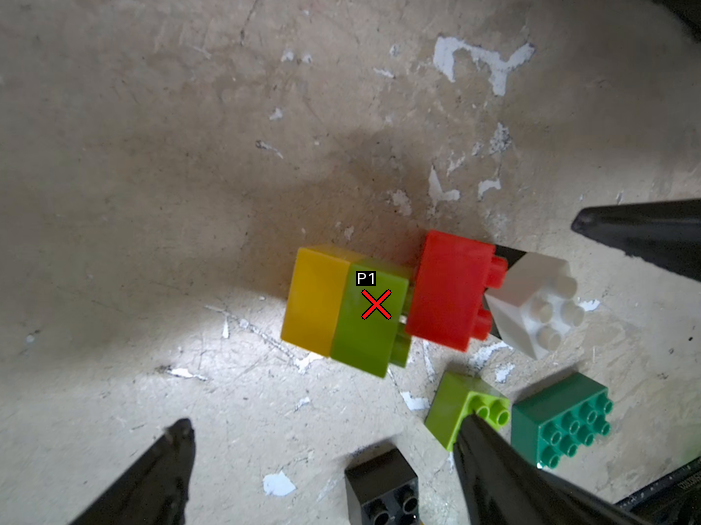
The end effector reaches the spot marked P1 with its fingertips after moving 0.014 metres to the right, 0.024 metres up and 0.027 metres forward.
